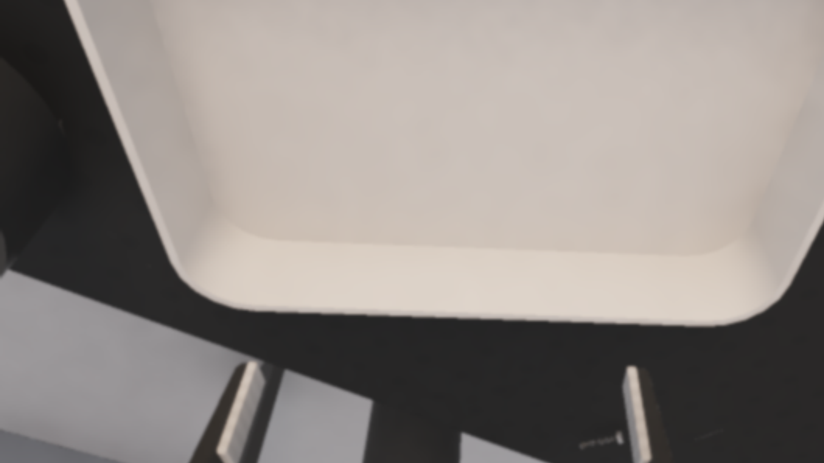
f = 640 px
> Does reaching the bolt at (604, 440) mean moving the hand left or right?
right
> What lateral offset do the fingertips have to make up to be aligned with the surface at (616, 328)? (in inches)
2.8 in to the right
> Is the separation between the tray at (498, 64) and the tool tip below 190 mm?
yes
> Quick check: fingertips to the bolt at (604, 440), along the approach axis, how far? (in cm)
13.1 cm
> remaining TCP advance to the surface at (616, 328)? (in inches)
5.4 in
